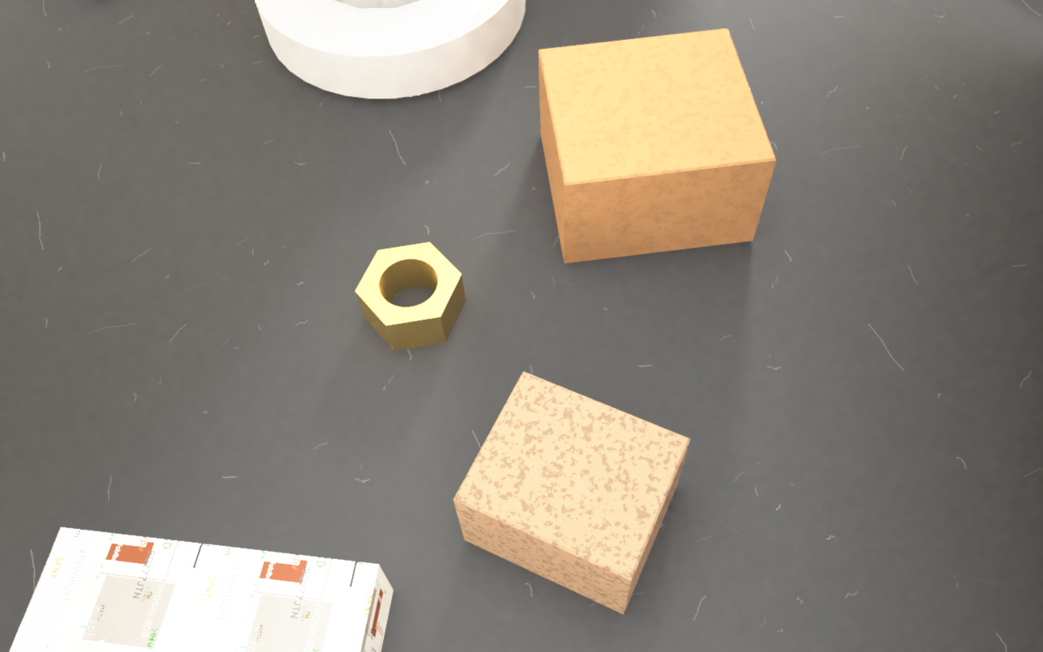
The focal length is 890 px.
### Who is nearer to the camera, the nut near (403, 275) or the box near (571, 490)?
1. the box
2. the nut
1. the box

### Who's closer to the camera, the spot at pixel (169, 640) or the spot at pixel (745, 234)?
1. the spot at pixel (745, 234)
2. the spot at pixel (169, 640)
2. the spot at pixel (169, 640)

### Give the depth of the spot at pixel (750, 227) relative to the camera.
1. 132.8 inches
2. 31.5 inches
3. 64.6 inches
4. 15.3 inches
4. 15.3 inches

### Is it the spot at pixel (758, 167) or the spot at pixel (620, 601) that's closer to the camera?
1. the spot at pixel (620, 601)
2. the spot at pixel (758, 167)
1. the spot at pixel (620, 601)

### What is the distance between the camera and the spot at pixel (94, 68)?
1. 31.2 inches
2. 51.9 inches
3. 18.8 inches
3. 18.8 inches

### Tell me the distance between the camera and the spot at pixel (514, 623).
1. 12.4 inches
2. 27.1 inches
3. 5.6 inches
1. 12.4 inches

